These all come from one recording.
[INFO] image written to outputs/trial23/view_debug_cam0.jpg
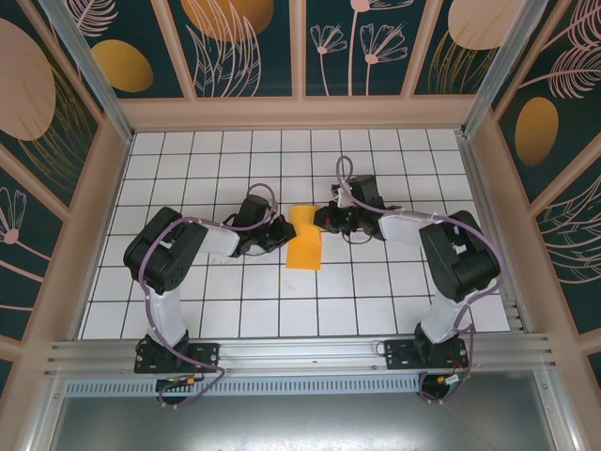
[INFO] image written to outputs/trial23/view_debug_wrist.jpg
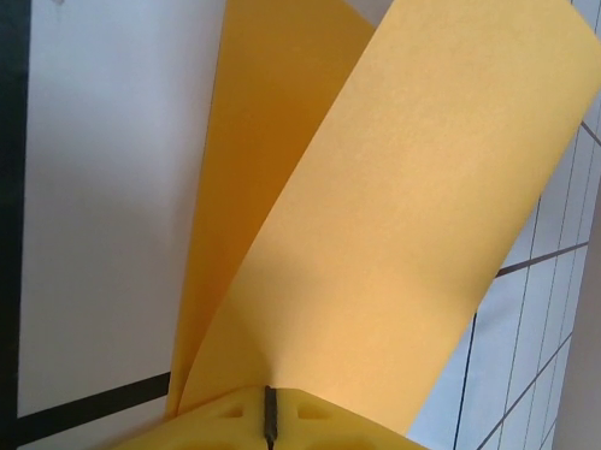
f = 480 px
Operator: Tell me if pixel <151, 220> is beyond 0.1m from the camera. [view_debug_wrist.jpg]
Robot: No
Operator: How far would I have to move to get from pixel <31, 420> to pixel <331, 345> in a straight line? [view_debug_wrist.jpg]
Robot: 0.061m
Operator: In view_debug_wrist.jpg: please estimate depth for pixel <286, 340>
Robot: 0.093m
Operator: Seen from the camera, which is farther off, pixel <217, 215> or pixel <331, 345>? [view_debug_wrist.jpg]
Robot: Pixel <331, 345>
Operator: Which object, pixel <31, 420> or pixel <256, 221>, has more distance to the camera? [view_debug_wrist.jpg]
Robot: Pixel <256, 221>
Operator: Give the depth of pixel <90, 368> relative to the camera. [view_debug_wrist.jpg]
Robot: 0.064m
